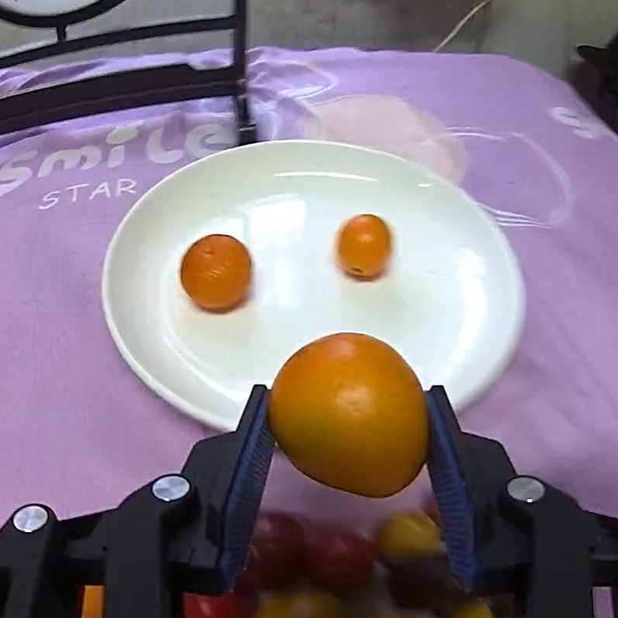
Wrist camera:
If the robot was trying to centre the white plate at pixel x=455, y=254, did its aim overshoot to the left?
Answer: yes
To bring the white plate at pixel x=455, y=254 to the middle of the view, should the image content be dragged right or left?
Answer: left
